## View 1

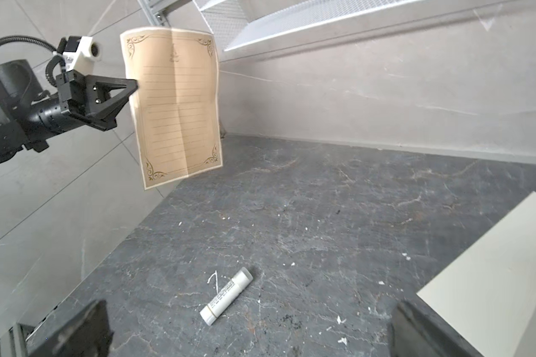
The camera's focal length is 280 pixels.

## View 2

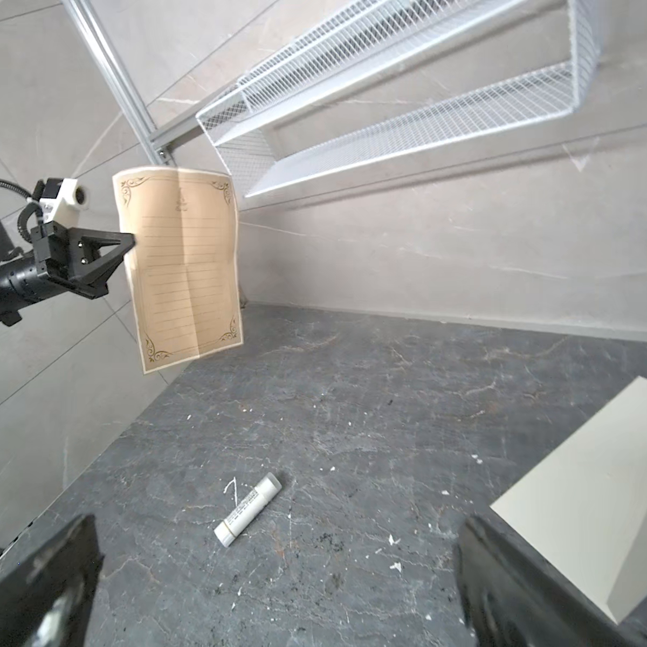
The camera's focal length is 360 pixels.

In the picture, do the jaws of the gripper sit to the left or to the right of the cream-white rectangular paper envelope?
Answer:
left
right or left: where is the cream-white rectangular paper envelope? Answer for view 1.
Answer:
right
